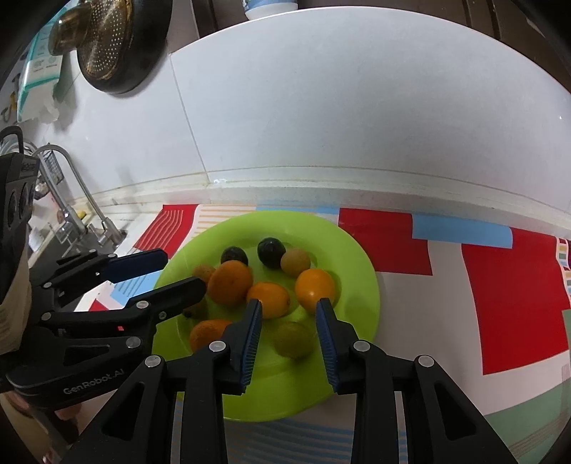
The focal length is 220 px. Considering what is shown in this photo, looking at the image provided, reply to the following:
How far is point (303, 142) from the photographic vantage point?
0.23 meters

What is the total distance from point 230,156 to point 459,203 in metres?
0.29

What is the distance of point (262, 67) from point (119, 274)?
0.753ft

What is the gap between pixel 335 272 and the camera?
0.19 metres

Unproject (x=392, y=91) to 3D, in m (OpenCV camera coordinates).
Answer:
(0.099, -0.147, 0.155)

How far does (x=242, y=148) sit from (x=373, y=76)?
17.3 centimetres

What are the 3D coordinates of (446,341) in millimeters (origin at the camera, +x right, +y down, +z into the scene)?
(132, 80, 135)

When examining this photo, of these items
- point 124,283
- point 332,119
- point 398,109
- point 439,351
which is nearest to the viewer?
point 439,351

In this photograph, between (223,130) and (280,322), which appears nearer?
(280,322)

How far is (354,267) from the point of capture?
0.19m

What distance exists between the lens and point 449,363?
122mm

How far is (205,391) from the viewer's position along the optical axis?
55mm

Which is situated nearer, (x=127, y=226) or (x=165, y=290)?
(x=165, y=290)

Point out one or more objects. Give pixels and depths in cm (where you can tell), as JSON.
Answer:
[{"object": "mat", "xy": [517, 285]}, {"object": "dark pan", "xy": [114, 46]}, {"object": "faucet", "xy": [81, 183]}, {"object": "plate", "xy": [357, 268], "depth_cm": 18.4}, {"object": "green fruit", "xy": [294, 339], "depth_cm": 14.0}]

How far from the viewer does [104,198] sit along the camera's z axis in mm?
407

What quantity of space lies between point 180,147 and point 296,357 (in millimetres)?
301

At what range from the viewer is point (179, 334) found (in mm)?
170

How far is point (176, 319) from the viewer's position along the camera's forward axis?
7.16 inches
